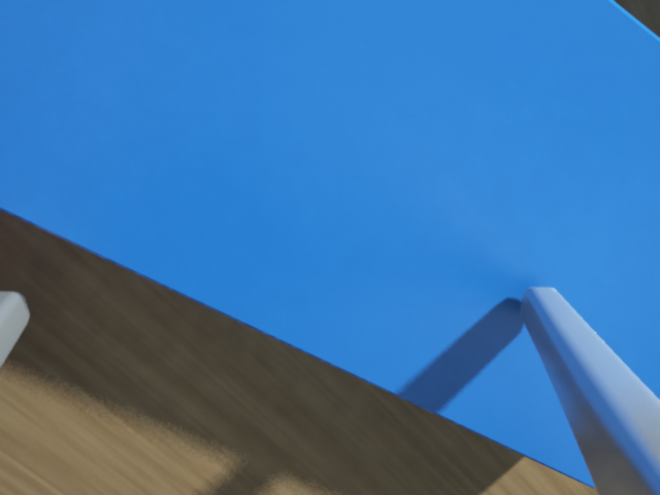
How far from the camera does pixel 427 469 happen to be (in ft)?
0.60

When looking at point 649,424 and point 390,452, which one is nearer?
point 649,424

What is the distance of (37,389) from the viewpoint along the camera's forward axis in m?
0.16

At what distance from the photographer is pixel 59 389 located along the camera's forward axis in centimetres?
15.7

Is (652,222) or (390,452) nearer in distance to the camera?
(652,222)

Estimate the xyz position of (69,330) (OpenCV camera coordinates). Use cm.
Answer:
(-6.2, 2.0, 15.2)

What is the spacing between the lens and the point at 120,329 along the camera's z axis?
6.06 inches

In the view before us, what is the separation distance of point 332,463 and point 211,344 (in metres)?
0.05

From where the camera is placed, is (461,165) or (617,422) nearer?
(617,422)

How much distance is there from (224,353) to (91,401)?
0.116ft

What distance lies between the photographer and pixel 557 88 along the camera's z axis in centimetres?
12.5

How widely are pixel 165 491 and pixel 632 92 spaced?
0.493 feet

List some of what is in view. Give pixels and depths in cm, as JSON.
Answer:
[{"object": "box", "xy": [359, 178], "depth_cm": 12.5}]

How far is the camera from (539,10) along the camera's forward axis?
0.392 ft

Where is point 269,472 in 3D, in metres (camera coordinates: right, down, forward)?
(-0.017, 0.062, 0.175)

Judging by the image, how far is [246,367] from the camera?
163mm

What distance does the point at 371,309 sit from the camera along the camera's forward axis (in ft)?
0.45

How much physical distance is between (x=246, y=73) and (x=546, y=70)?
58mm
